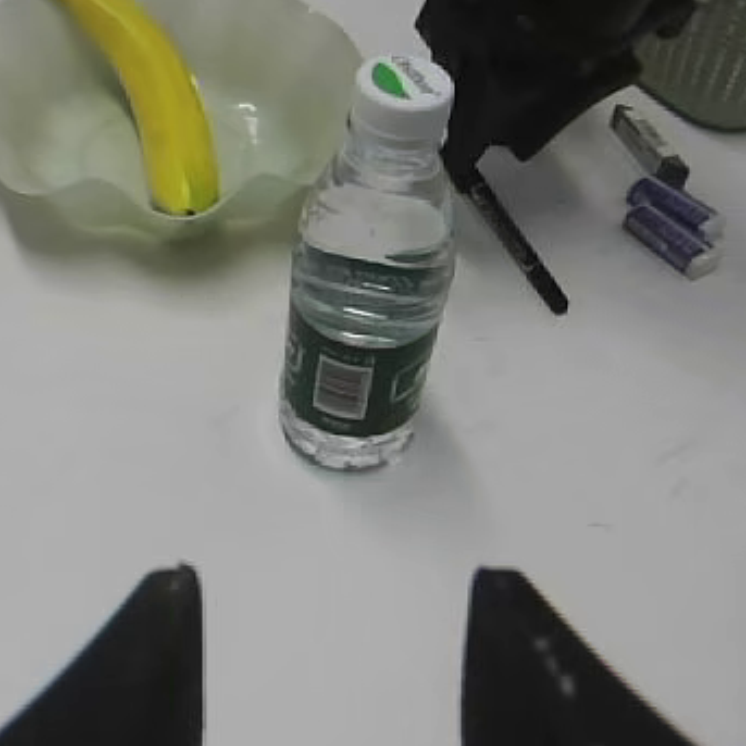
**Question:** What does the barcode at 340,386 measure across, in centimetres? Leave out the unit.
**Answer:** 2.0

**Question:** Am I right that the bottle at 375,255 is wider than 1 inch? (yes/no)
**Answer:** yes

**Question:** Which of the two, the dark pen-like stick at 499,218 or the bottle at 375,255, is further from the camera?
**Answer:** dark pen-like stick

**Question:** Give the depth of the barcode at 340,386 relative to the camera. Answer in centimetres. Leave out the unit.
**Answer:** 40.0

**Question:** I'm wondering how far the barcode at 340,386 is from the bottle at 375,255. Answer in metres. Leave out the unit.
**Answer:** 0.061

